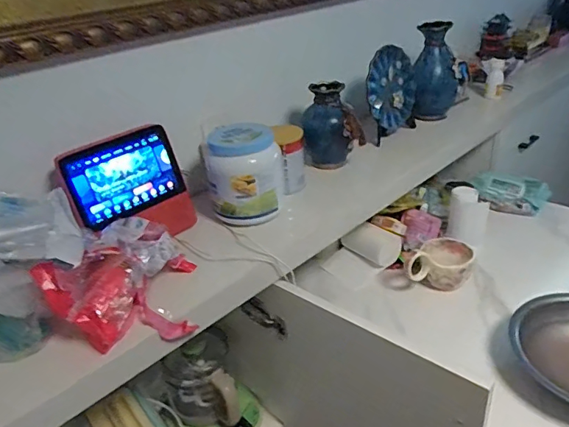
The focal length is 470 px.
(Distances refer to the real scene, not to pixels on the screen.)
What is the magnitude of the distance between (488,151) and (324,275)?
74.5 centimetres

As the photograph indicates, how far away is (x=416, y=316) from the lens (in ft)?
3.366

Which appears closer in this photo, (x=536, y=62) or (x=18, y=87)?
(x=18, y=87)

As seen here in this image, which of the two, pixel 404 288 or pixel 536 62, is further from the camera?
pixel 536 62

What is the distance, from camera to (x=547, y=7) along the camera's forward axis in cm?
232.3

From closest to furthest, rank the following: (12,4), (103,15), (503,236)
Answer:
(12,4), (103,15), (503,236)

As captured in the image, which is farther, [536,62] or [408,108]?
[536,62]

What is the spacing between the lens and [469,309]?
104.3cm

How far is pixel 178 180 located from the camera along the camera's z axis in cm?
90.9

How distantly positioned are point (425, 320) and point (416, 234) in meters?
0.225

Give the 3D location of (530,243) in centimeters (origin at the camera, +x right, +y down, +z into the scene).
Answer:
(62.5, 7.6, 120.7)

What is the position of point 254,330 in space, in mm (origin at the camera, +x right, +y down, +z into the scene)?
(-68, 263, 1062)

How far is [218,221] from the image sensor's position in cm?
87.7

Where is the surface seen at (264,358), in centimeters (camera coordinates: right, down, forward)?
(-4.7, 33.7, 110.0)

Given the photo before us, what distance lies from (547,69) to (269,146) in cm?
163.1

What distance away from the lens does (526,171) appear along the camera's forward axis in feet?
5.454

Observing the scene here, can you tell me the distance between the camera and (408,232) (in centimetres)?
114.7

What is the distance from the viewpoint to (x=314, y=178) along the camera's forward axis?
3.591 ft

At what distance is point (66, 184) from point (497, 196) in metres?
1.159

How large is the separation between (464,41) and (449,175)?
2.408 ft

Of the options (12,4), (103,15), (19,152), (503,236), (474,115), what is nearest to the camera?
(12,4)

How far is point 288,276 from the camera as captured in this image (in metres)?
0.856
